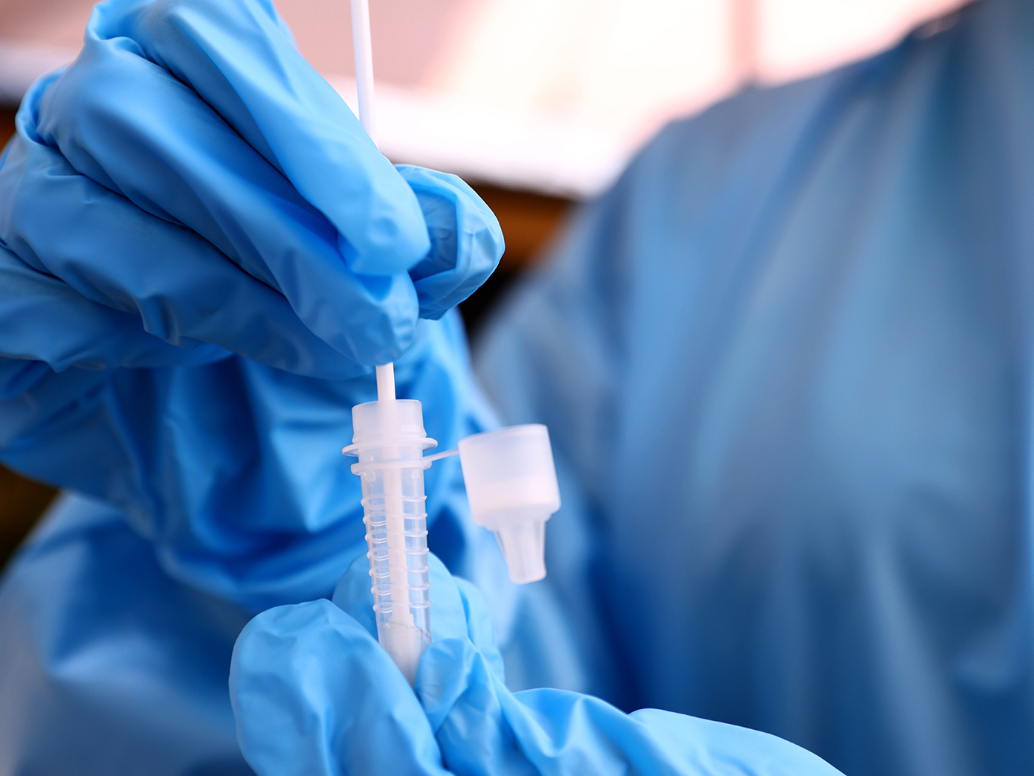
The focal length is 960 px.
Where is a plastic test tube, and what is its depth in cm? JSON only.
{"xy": [395, 520], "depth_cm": 15.9}
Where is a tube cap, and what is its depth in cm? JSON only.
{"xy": [512, 492], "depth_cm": 15.4}
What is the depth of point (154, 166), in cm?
16.0
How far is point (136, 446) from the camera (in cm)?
20.6
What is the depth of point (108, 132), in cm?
16.0
